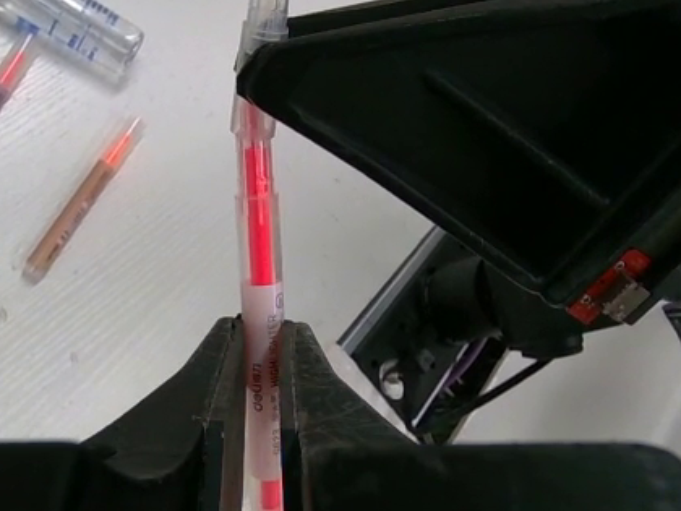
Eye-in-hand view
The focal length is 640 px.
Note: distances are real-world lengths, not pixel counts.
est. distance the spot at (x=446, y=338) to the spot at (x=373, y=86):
39.4 cm.
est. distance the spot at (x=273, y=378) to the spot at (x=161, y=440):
5.8 cm.
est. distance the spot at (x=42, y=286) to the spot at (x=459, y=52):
29.2 cm.
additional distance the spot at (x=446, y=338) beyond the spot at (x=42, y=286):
16.1 cm.
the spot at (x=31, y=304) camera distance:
33.8 cm.
